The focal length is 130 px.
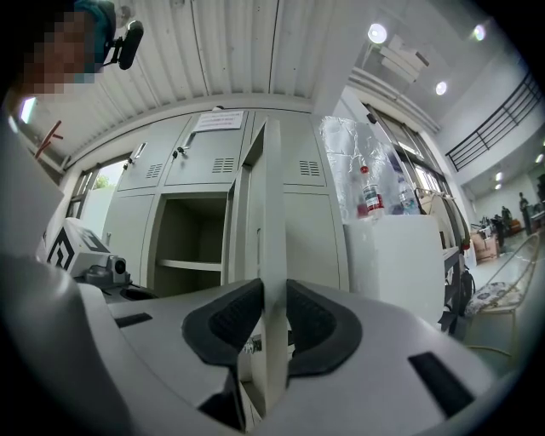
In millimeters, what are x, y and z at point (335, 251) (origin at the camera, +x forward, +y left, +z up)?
(335, -175, -100)

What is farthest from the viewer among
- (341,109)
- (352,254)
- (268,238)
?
(341,109)

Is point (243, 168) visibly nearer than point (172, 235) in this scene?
Yes

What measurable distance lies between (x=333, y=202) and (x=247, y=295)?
14.87 inches

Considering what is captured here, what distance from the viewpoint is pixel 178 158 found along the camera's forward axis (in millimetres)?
393

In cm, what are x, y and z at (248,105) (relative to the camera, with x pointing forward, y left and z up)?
(114.5, 28.1, 123.0)

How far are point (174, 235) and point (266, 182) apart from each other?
501mm

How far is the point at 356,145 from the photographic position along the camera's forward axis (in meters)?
0.552

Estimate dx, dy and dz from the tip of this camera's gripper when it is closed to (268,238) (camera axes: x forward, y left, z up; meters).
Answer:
(0.006, -0.003, 0.033)

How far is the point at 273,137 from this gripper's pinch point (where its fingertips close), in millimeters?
152

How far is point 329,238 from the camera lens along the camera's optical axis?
0.345 meters

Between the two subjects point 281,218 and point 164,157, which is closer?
point 281,218

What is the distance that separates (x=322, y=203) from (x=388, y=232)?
223 millimetres

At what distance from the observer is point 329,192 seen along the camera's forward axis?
396mm

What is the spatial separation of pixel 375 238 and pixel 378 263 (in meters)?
0.068

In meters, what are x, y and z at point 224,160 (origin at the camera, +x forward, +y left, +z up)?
(0.402, 0.168, 0.190)

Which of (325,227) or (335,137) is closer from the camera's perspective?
(325,227)

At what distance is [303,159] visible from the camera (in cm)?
43.0

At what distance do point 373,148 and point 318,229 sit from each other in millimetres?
632

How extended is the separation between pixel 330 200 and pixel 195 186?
0.429m

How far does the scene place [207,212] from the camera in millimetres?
594

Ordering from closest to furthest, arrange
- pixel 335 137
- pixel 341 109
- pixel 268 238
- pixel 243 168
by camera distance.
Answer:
pixel 268 238, pixel 243 168, pixel 335 137, pixel 341 109

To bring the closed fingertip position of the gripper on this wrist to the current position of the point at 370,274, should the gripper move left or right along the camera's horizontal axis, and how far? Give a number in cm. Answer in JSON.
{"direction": "right", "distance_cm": 27.3}

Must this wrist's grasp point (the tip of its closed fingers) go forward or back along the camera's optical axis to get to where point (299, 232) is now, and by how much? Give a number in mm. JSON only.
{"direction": "forward", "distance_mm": 237}

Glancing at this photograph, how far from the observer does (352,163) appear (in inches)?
19.79

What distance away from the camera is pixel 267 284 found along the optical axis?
104 millimetres

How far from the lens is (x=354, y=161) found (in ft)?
1.663
